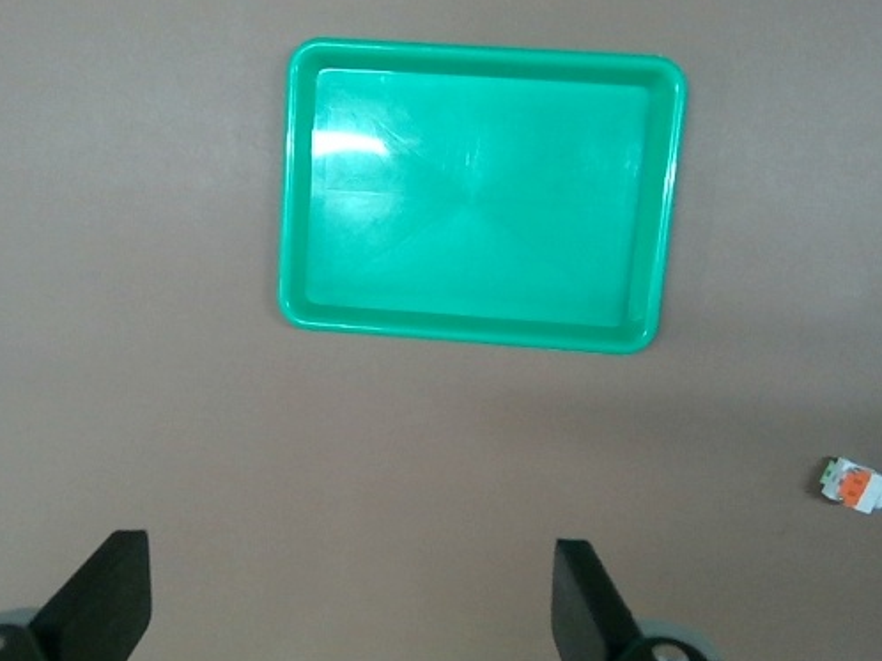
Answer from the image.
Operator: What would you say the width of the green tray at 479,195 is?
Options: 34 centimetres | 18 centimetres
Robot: 34 centimetres
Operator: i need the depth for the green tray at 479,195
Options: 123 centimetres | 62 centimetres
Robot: 62 centimetres
